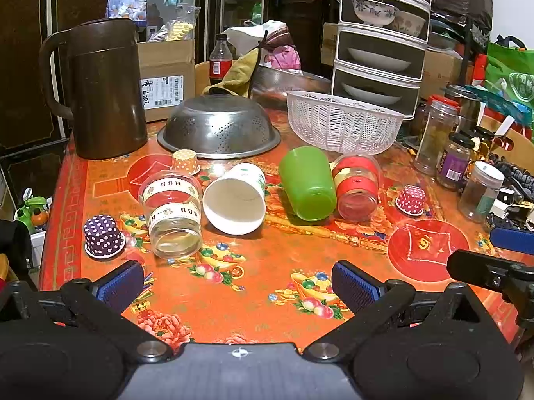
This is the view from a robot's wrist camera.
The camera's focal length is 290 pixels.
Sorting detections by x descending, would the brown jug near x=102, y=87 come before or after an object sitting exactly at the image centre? after
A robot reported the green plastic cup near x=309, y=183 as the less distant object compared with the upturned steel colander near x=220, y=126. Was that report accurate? yes
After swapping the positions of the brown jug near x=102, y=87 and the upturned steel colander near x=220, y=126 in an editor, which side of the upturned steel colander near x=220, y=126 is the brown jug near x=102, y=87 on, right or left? right
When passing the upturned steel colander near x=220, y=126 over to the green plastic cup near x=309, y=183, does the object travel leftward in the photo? no
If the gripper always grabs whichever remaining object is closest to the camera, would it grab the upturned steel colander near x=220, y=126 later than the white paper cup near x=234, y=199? yes
